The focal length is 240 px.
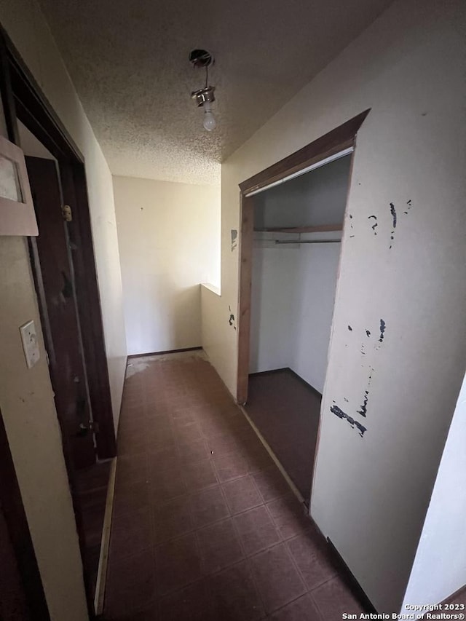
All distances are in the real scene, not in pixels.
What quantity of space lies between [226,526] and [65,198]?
6.84 feet

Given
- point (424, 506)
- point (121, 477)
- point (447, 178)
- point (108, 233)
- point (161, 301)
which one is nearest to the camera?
point (447, 178)

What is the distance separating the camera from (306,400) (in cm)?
254

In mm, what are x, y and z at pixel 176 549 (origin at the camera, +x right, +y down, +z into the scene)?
(-295, 1248, 1256)

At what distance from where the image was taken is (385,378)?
906mm

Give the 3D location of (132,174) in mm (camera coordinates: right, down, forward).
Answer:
(-1140, -1551, 2736)

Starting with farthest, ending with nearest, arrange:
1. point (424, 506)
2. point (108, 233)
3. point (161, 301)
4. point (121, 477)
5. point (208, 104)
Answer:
point (161, 301), point (108, 233), point (121, 477), point (208, 104), point (424, 506)

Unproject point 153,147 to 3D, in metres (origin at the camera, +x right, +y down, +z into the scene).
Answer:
(-0.65, -1.34, 1.97)

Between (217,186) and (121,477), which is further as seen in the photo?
(217,186)

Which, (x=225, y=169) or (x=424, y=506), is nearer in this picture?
(x=424, y=506)

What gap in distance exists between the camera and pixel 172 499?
150cm

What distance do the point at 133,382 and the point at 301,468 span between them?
1.98m

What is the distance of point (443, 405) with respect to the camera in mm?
730

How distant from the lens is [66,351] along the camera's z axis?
1.52 m

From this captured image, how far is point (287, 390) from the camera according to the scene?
271 centimetres

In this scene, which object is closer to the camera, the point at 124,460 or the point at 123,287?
the point at 124,460

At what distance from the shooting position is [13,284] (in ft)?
1.88

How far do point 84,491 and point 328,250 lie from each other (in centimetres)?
271

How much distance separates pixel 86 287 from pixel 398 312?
1.65 metres

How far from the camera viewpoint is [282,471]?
1.71 m

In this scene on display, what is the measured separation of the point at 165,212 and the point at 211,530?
3.09 metres

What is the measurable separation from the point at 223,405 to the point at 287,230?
187 centimetres

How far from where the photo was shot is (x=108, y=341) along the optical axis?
1820mm
